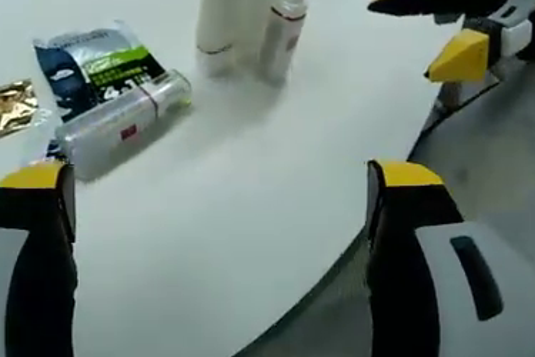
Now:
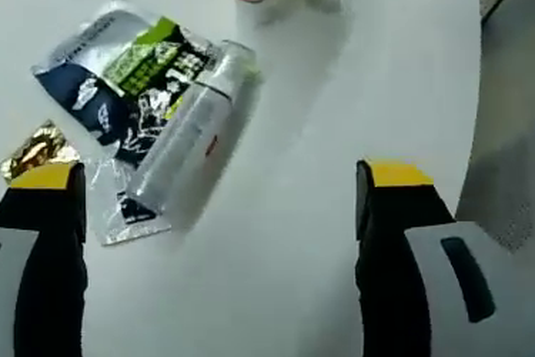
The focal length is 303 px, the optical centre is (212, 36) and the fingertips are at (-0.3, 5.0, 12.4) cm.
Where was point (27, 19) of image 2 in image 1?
[45, 9]
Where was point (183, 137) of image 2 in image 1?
[112, 119]
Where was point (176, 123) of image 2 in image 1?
[109, 107]
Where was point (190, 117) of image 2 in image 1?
[124, 109]
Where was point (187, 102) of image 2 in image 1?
[125, 97]
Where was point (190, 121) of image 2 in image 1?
[122, 111]
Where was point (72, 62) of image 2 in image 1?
[64, 49]
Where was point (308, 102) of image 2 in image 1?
[223, 139]
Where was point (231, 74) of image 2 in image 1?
[168, 93]
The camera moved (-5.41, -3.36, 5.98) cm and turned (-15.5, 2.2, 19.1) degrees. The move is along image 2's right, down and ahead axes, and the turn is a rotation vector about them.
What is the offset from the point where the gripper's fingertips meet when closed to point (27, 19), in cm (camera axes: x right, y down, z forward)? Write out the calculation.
Match in image 1: (45, 9)
Lens distortion: too large to triangulate
Depth by eye ≈ 28.9 cm
Right of the camera ≈ -20.4 cm
Down from the camera ≈ -1.9 cm
Offset = (right, down, depth) − fingertips = (-20.4, -1.9, 28.9) − (-0.3, 5.0, 12.4) = (-20.1, -6.9, 16.5) cm
Between the fingers? no
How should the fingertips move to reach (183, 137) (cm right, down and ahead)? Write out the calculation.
Match in image 1: (112, 119)
Lens distortion: small
Corrected for the turn = (112, 119) rotated by (15.5, -2.2, -19.1) degrees = (123, 66)
Parallax in y = 66 − 137 = -71 px
Pixels from centre = 66 − 36 = 30 px
Depth = (focal length × move down − pixels from centre × move ahead) ÷ parallax = (303 × (-3.36) − 30 × 5.98) ÷ (-71) = (-1018.08 − 179.4) ÷ (-71) = -1197.48 ÷ (-71) = 16.9 cm
Right of the camera ≈ -1.7 cm
Down from the camera ≈ 5.9 cm
Offset = (right, down, depth) − fingertips = (-1.7, 5.9, 16.9) − (-0.3, 5.0, 12.4) = (-1.4, 0.9, 4.5) cm
Between the fingers? no
